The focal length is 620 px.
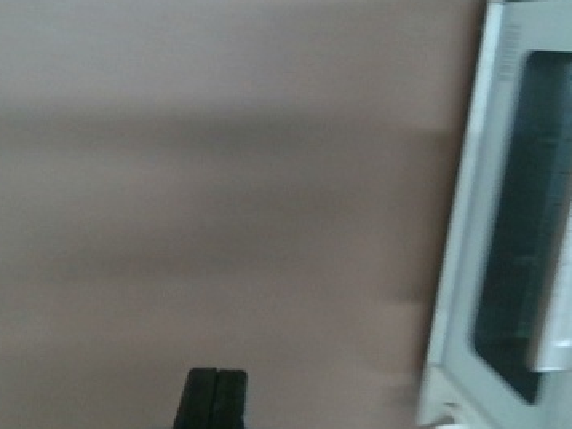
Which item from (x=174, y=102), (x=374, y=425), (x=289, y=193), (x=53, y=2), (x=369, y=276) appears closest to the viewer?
(x=53, y=2)

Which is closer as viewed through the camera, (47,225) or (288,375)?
(47,225)

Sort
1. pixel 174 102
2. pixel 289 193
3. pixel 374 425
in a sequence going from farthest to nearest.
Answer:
pixel 374 425 > pixel 289 193 > pixel 174 102

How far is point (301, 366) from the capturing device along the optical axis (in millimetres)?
529

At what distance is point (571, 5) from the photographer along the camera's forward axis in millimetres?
372

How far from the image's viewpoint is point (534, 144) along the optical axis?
16.82 inches

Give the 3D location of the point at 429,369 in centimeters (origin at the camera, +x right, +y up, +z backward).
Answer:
(11.9, -12.9, -52.3)

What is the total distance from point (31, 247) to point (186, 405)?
1.167 ft

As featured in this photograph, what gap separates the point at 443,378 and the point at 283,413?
139 millimetres

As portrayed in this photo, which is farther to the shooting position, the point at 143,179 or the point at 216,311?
the point at 216,311

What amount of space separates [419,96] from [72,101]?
26.3 cm

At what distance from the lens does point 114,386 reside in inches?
19.35

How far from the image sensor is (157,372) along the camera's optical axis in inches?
19.57

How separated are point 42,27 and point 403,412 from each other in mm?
440

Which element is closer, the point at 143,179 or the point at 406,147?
the point at 143,179

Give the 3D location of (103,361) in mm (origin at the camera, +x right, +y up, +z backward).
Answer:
(-144, -115, -483)

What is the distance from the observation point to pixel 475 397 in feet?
1.520

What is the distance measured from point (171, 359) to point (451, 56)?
32.8cm

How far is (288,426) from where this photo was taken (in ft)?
1.781

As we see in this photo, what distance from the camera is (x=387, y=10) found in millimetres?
460

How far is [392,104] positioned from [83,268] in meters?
0.268

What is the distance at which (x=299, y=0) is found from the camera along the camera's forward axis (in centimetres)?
44.2

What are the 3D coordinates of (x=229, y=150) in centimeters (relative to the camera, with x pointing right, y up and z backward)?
(-4.3, 4.8, -46.0)
